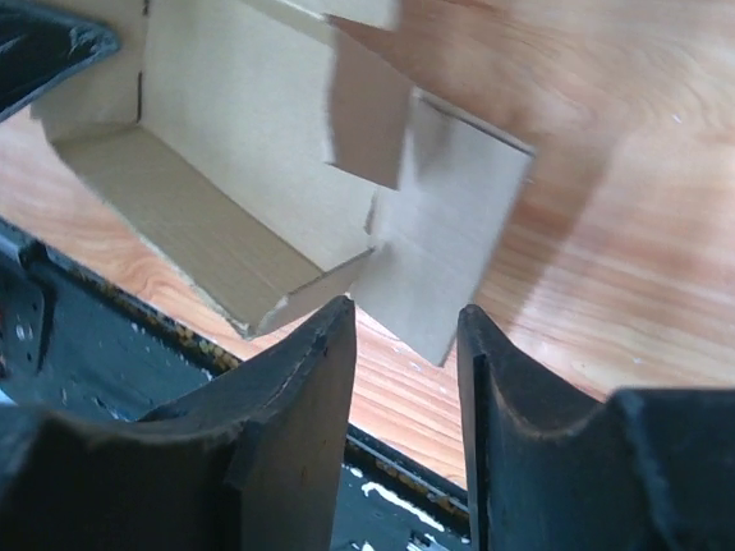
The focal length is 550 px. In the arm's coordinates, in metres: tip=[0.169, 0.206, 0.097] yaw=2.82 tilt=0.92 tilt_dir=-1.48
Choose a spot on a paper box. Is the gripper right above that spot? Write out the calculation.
Paper box: pixel (313, 187)
Spot straight below the gripper: (510, 273)
Gap right in the image ≈ -0.077 m
Gap up in the image ≈ 0.036 m
Image right, in the arm's axes = (cos(yaw), sin(yaw)) = (cos(2.82), sin(2.82)) = (-0.949, 0.316)
Image up, in the arm's axes = (-sin(yaw), cos(yaw)) = (-0.316, -0.949)
Move = gap right × image right + gap up × image up = -0.077 × (-0.949, 0.316) + 0.036 × (-0.316, -0.949) = (0.062, -0.058) m
New position = tip + move = (0.169, 0.206) + (0.062, -0.058) = (0.231, 0.148) m
Distance to move = √(0.062² + (-0.058)²) = 0.085 m
Lined up (within 0.02 m)? 0.085 ≥ 0.02, so no
